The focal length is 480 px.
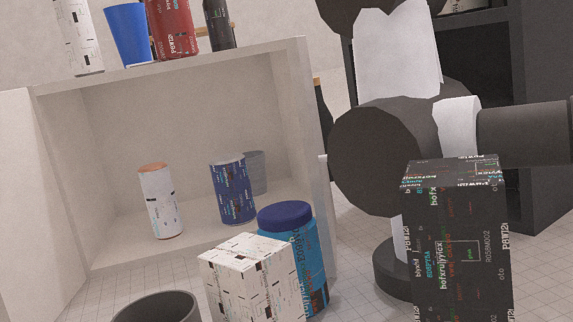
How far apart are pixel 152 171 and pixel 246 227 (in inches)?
7.47

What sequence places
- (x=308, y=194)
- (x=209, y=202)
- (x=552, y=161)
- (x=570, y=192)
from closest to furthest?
(x=552, y=161) → (x=570, y=192) → (x=308, y=194) → (x=209, y=202)

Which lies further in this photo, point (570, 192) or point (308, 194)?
point (308, 194)

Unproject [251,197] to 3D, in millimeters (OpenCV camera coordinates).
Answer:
(-64, 66, 860)

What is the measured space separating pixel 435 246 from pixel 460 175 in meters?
0.052

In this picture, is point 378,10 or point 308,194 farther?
point 308,194

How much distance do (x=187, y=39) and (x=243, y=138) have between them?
0.961 feet

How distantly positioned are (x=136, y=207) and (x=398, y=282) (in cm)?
67.7

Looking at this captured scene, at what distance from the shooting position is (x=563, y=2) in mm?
640

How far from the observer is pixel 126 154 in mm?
1020

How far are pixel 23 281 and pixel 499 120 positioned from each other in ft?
1.927

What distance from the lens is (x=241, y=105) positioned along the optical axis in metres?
1.043

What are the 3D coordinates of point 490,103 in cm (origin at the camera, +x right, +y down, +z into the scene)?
(32.9, -9.3, 76.8)

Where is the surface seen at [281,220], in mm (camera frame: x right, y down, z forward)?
(-6, 66, 529)

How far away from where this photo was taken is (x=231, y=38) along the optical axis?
3.124 ft

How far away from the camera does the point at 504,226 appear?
303 mm

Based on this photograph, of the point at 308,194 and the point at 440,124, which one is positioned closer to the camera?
the point at 440,124

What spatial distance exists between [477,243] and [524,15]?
1.299ft

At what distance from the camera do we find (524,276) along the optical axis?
0.564 meters

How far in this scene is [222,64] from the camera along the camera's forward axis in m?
1.018

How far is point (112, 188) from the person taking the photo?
1029mm

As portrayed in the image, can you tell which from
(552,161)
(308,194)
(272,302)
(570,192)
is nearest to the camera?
(552,161)

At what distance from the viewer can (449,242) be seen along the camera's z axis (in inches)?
12.52
